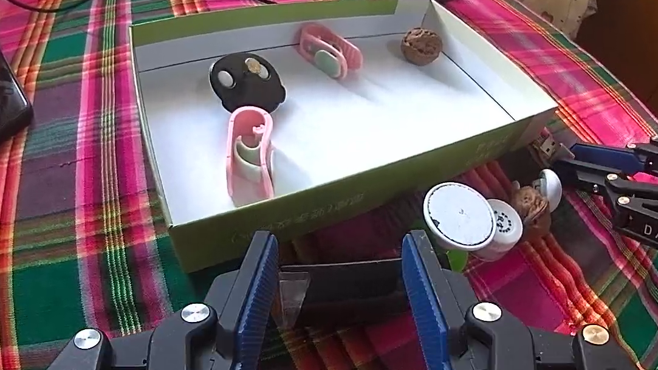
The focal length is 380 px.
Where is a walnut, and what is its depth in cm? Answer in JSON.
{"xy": [421, 45], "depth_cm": 26.4}
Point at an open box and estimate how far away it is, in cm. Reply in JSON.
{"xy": [514, 140], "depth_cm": 21.6}
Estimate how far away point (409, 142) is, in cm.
21.7
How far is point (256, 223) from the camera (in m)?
0.13
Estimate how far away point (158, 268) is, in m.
0.14
